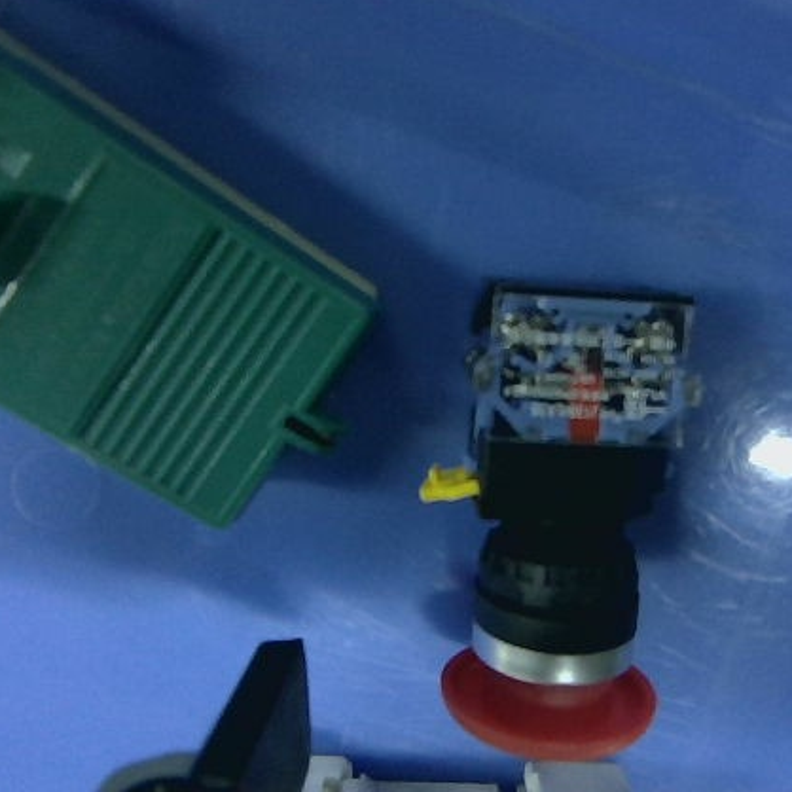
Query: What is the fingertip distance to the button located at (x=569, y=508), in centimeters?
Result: Looks like 3.3 cm.
